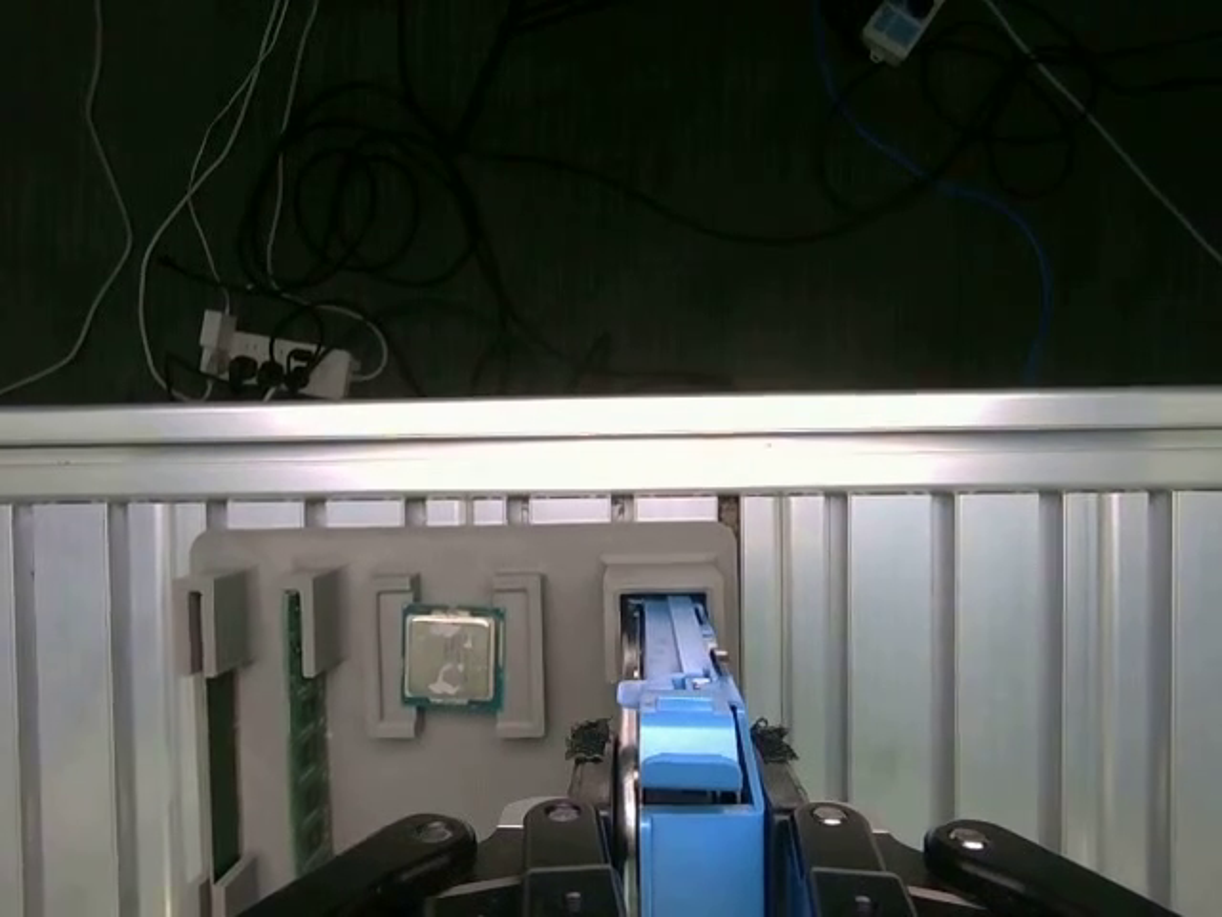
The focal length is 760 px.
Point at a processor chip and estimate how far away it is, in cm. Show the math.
Position in the image: (451, 660)
Edge pixels: (401, 655), (500, 658)
Apparent span = sqrt((500 - 401)^2 + (658 - 655)^2) = 99 px
Actual span ≈ 3.6 cm
Depth = focal length * actual span / apparent span = 760 * 3.6 / 99 = 27.6 cm
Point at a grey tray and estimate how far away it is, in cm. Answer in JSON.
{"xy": [459, 556], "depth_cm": 27.9}
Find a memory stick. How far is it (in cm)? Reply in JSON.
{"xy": [304, 726], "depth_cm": 26.6}
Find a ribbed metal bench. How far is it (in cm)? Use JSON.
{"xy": [993, 572], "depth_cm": 27.9}
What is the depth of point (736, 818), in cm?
12.1
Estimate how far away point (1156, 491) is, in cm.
27.6
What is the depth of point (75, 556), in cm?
29.4
